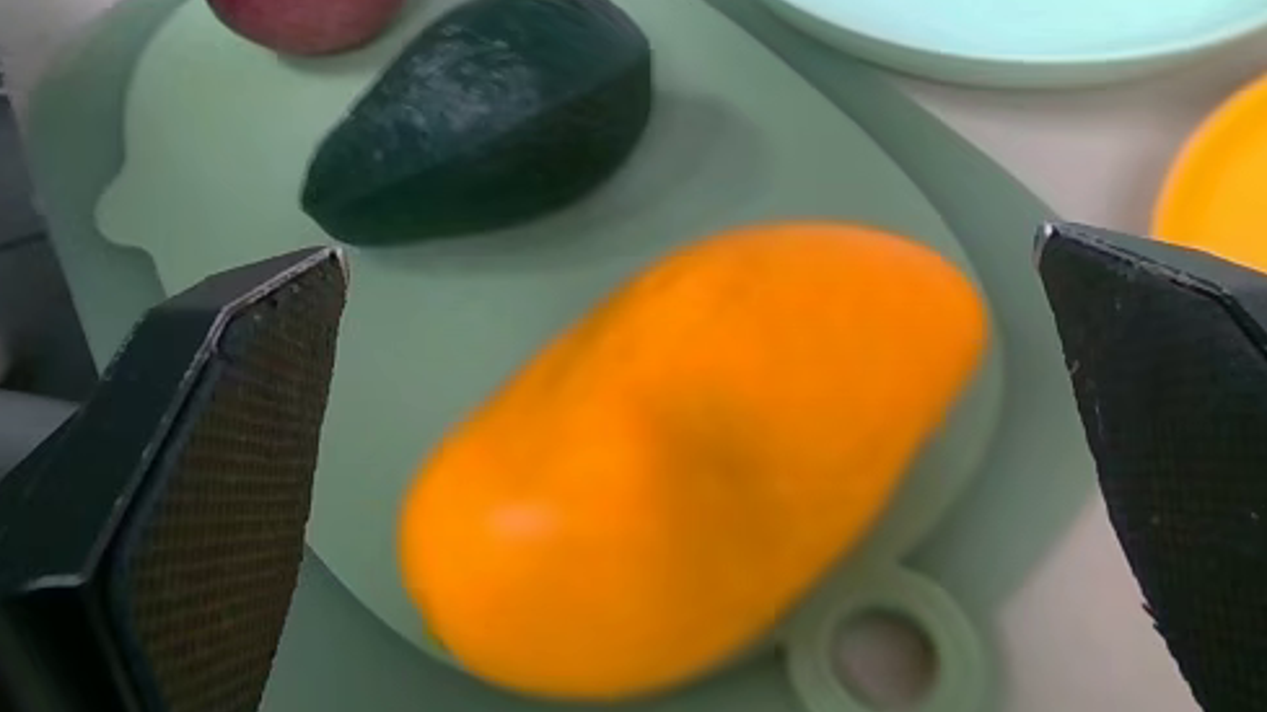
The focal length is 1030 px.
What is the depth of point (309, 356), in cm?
9.0
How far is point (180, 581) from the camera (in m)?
0.06
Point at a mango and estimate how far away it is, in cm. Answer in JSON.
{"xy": [690, 449], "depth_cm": 15.6}
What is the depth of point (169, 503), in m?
0.06
